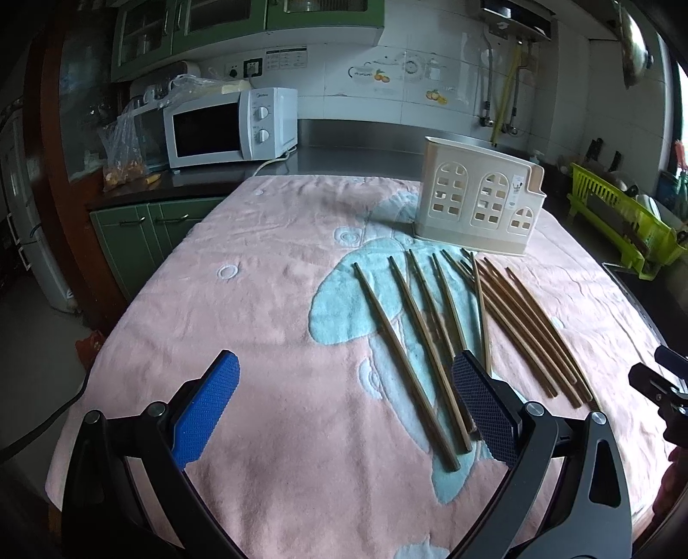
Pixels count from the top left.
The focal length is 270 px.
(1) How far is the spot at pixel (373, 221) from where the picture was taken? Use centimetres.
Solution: Around 41.3 cm.
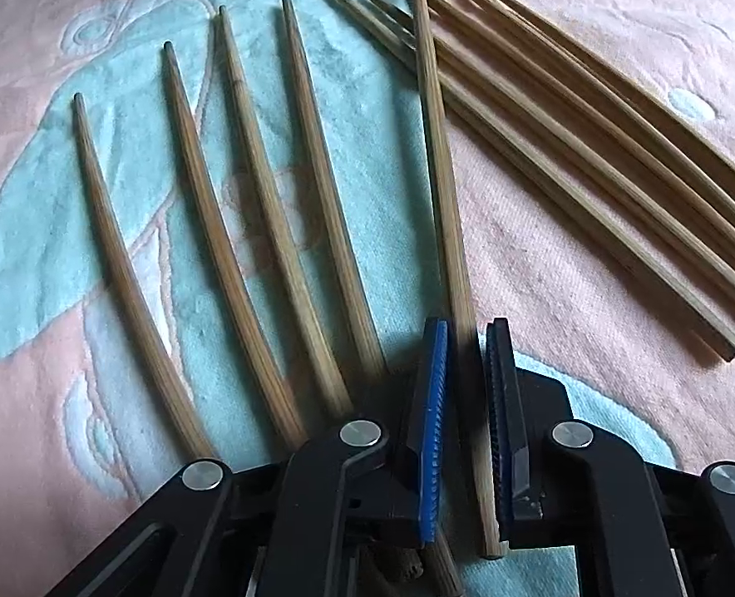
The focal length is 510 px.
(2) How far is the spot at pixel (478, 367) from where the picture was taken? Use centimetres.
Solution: Around 12.5 cm.
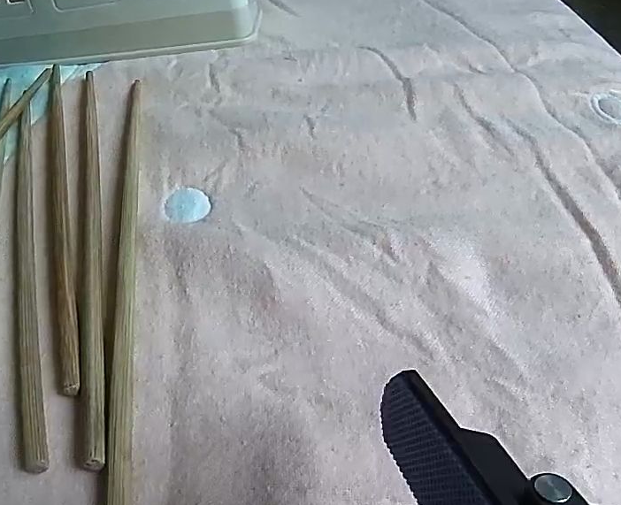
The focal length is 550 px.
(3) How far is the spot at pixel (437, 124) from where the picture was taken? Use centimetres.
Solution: Around 24.7 cm.
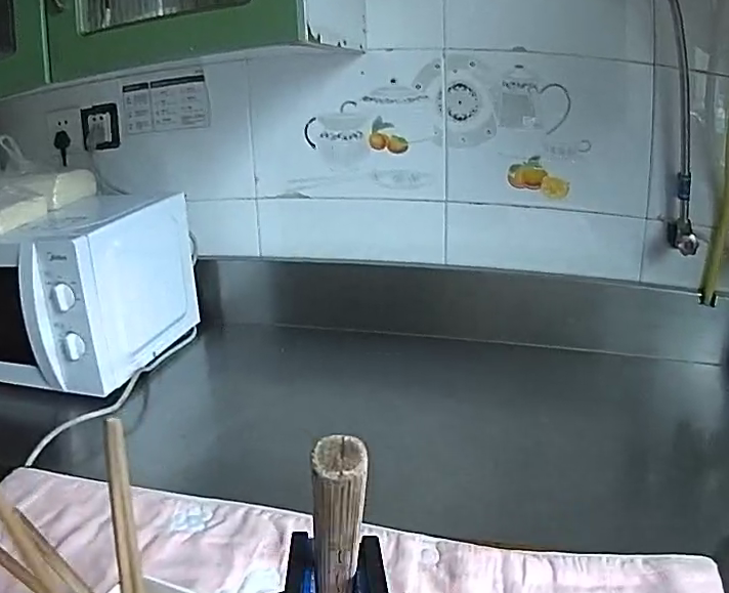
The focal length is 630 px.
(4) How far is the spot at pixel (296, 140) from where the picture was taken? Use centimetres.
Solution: Around 104.4 cm.
